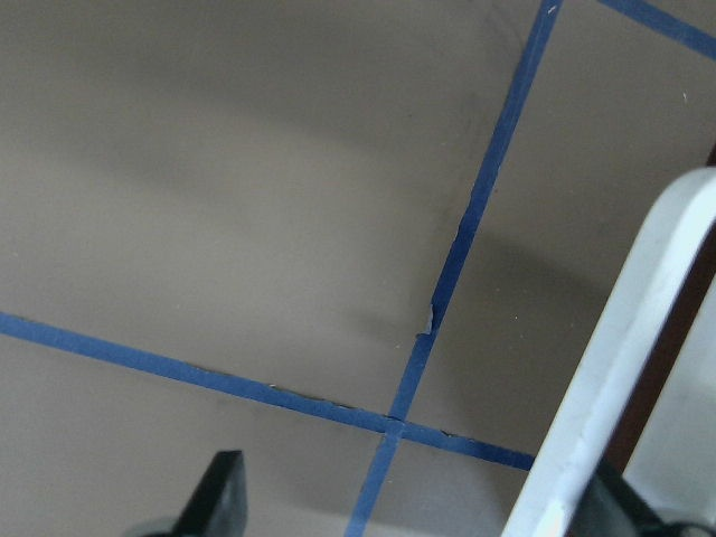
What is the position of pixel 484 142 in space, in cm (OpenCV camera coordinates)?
(6.1, -6.2, 26.1)

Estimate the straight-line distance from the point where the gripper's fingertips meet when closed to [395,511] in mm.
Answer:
156

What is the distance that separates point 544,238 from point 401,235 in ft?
0.26

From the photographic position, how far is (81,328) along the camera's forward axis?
249mm

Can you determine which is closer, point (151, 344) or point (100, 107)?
point (100, 107)

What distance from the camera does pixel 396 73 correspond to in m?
0.25

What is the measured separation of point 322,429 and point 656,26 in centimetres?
27.2

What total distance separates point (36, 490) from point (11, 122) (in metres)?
0.18

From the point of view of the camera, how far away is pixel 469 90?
255mm

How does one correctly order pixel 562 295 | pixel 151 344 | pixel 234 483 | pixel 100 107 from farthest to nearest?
pixel 562 295 > pixel 151 344 > pixel 100 107 > pixel 234 483

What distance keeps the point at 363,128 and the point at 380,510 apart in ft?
0.69

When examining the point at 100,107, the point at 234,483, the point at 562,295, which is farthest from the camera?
the point at 562,295

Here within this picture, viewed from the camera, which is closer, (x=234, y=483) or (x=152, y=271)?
(x=234, y=483)

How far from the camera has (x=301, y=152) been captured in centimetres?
24.9

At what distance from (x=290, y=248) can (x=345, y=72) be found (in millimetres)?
89

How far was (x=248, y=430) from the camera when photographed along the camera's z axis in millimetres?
271

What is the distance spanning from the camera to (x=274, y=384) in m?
0.27

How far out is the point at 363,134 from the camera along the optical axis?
252mm

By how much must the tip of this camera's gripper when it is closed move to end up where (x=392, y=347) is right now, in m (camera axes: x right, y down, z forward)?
(0.004, -0.016, 0.115)

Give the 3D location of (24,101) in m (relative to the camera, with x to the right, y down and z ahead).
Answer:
(-0.150, -0.072, 0.226)

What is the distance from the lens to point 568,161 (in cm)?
27.0

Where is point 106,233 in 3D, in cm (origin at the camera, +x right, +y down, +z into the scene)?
(-12.1, -1.5, 24.2)

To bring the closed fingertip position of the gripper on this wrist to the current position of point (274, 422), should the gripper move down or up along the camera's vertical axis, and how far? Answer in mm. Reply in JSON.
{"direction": "down", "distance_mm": 23}

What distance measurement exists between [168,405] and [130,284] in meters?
0.07

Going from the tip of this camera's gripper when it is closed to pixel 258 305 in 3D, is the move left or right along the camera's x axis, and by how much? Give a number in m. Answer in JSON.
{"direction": "left", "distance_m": 0.064}

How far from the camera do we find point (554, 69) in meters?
0.26
